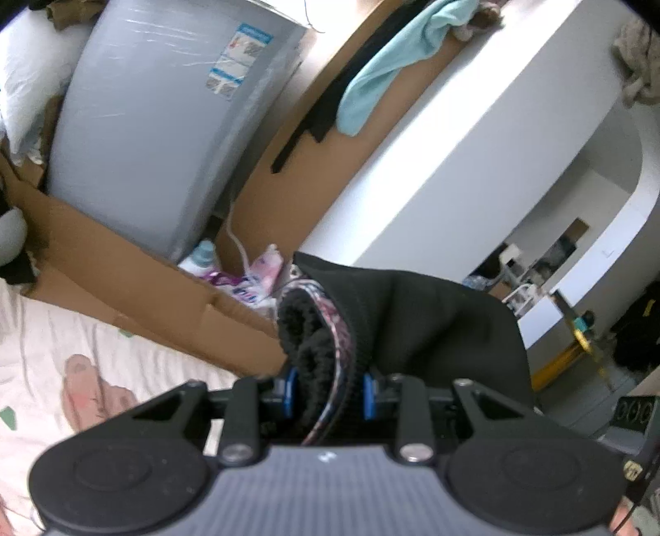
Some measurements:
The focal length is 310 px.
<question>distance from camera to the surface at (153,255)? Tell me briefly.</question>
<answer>58.1 cm from the camera.</answer>
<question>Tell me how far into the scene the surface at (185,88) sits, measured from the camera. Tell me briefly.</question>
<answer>Close to 39.7 cm.</answer>
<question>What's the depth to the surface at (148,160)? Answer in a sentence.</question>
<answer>That's 47.9 cm.</answer>
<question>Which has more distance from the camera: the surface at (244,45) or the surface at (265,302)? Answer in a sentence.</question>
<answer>That would be the surface at (265,302).</answer>
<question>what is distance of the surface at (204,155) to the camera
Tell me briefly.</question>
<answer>Around 48.6 cm.</answer>
